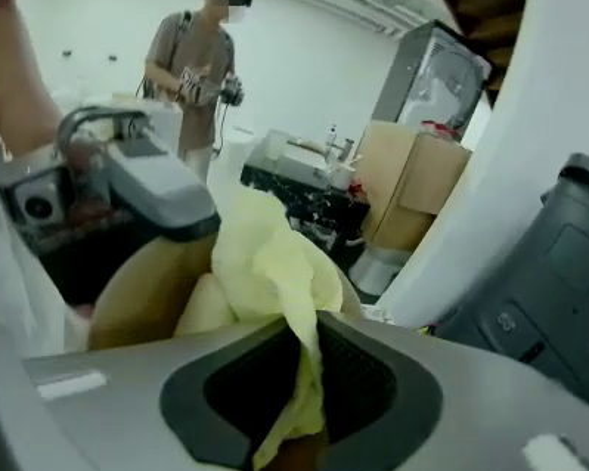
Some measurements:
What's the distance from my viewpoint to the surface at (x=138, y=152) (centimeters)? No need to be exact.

Somewhere near 10 centimeters.

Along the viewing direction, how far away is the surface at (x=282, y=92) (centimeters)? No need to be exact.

Roughly 255 centimeters from the viewpoint.

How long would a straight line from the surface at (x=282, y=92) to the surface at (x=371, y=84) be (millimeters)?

They're about 1223 millimeters apart.

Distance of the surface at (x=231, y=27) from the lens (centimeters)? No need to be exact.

Close to 208 centimeters.

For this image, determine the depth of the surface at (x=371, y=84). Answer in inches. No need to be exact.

Its depth is about 98 inches.

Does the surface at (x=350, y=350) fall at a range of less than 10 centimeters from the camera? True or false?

True

